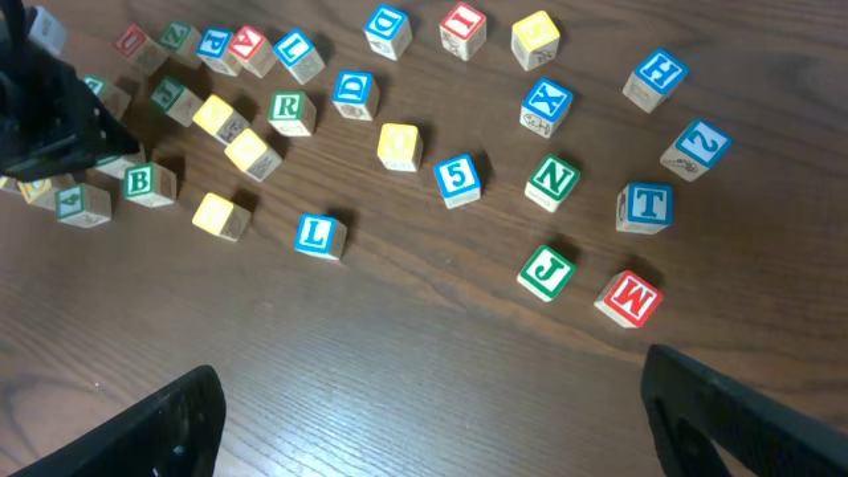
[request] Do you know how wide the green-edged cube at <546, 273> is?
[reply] From the image, the width of the green-edged cube at <546, 273> is estimated at 0.031 meters.
